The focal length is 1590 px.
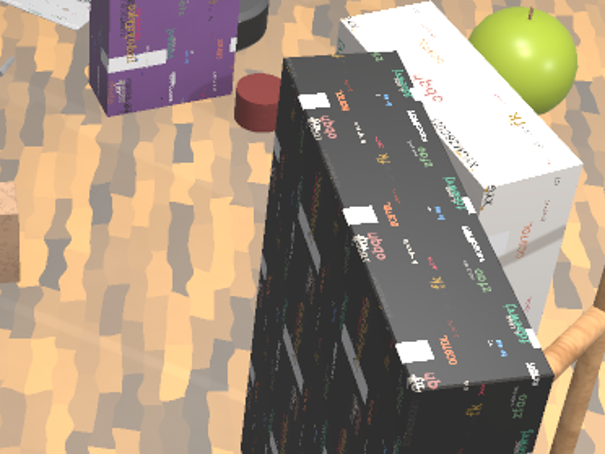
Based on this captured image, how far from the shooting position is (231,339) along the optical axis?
38.14 inches

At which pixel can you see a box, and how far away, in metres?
(381, 334), 0.611 metres

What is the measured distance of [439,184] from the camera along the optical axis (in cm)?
66.6

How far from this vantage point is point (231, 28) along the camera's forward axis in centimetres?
111.3

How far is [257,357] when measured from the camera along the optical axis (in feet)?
2.744

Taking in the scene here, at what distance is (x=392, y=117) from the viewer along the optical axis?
698 mm

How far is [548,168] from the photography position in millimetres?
791

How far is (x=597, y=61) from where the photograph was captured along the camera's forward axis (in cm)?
123.3
